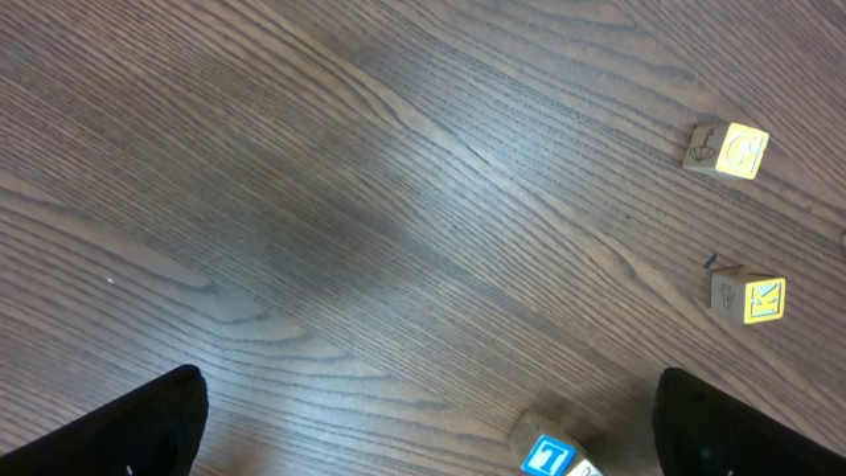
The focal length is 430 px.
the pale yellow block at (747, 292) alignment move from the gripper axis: Right by 22.0 cm, down by 8.8 cm.
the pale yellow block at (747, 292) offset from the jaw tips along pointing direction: 17.4 cm.
